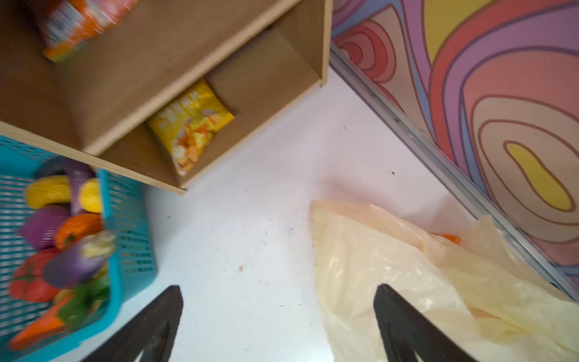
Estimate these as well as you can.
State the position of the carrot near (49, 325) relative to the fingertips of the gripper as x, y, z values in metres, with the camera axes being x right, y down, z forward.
(-0.295, 0.125, 0.167)

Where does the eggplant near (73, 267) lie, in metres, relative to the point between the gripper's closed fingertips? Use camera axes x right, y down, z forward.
(-0.228, 0.041, 0.132)

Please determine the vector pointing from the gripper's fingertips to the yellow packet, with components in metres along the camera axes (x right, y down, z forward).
(-0.154, -0.138, 0.247)

